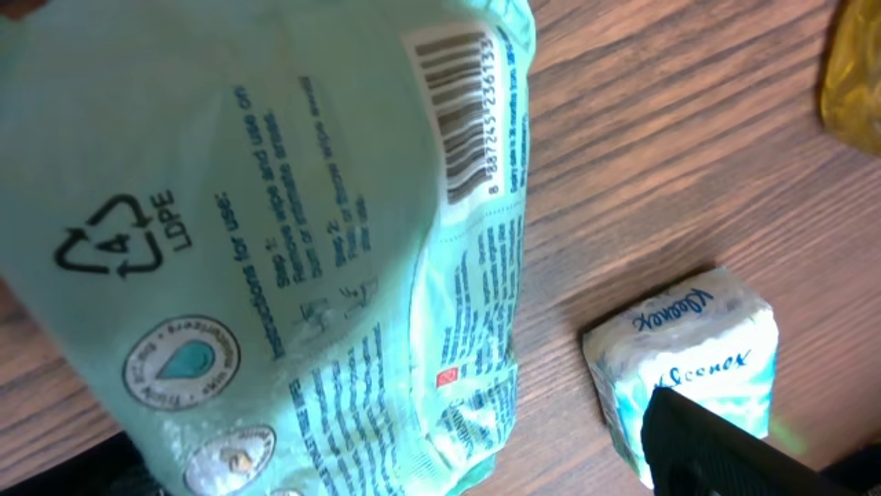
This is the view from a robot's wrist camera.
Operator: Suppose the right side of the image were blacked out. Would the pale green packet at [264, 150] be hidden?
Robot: no
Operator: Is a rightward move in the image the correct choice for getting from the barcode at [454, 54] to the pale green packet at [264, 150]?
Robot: no
